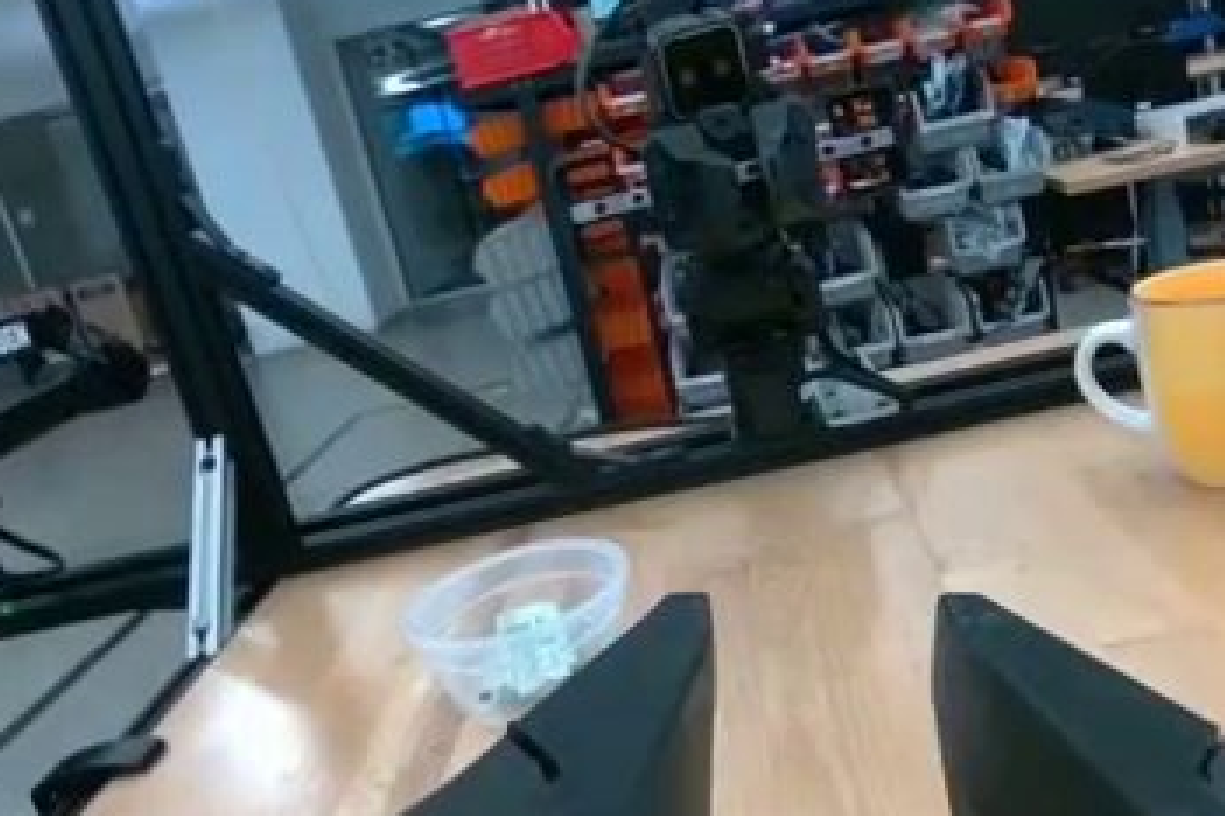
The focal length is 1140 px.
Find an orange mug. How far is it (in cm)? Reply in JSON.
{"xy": [1219, 330], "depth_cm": 52.9}
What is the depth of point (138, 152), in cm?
69.0
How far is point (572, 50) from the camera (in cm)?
243.8
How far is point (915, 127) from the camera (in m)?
2.10
